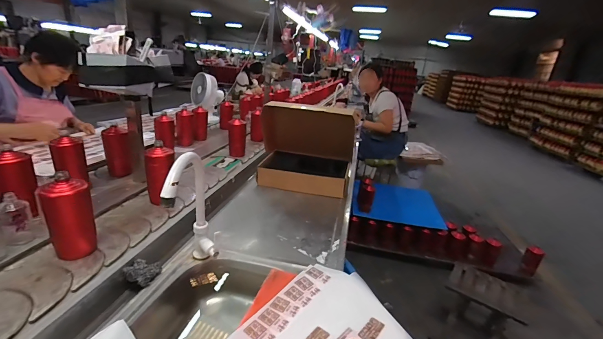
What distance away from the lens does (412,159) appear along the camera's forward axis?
8.766 ft

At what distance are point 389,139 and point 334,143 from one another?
4.307 feet

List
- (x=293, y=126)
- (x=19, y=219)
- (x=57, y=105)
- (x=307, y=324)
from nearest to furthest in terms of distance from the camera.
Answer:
1. (x=307, y=324)
2. (x=19, y=219)
3. (x=293, y=126)
4. (x=57, y=105)

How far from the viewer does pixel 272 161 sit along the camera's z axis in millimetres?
1226

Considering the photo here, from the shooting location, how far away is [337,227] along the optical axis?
2.925ft

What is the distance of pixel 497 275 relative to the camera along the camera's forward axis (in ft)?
5.744

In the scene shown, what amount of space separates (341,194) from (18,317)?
869mm

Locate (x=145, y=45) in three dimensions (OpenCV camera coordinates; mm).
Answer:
(-455, -363, 834)

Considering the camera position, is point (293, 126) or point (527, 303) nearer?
point (293, 126)

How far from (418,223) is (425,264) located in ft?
0.818

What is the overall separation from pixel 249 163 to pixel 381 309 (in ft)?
2.840

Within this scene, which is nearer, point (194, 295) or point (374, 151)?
point (194, 295)

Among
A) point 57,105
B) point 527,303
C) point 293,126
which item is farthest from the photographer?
point 57,105

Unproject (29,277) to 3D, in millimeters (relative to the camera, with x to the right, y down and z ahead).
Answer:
(-547, 217, 575)

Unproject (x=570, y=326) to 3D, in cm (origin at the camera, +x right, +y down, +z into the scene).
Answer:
(122.5, 71.4, 130.4)

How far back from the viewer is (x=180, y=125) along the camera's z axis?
141.8 cm

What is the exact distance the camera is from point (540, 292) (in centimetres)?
166.8

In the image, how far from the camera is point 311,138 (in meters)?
1.190

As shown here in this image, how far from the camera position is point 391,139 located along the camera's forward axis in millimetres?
2327

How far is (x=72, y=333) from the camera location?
0.532m

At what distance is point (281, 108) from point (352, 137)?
0.990 ft

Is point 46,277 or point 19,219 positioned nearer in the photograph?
point 46,277

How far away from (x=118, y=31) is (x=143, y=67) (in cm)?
10.9
